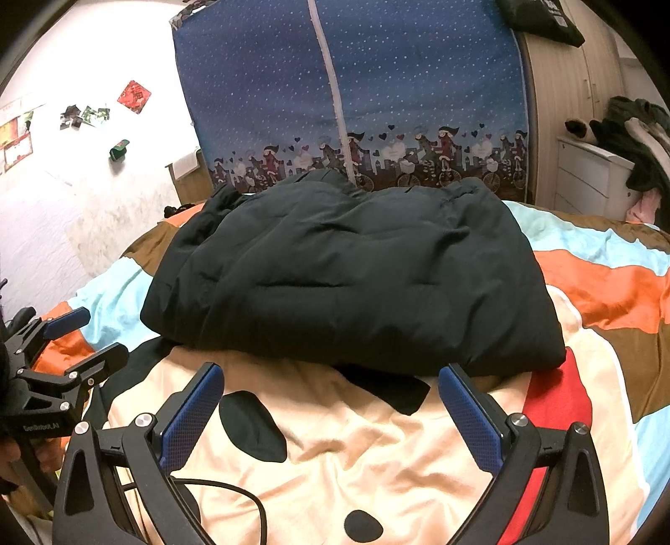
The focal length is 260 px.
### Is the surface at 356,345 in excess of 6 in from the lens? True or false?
True.

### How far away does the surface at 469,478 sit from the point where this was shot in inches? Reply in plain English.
It's roughly 5.2 in from the lens.

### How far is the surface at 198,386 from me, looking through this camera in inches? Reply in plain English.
Maybe 3.4 in.

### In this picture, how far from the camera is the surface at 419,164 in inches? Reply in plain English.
Approximately 34.1 in.

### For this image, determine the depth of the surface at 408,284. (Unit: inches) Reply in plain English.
Around 7.9 in.

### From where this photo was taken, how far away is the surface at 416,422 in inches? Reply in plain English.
Around 7.3 in.

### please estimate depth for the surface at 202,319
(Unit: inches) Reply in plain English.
Around 10.1 in.

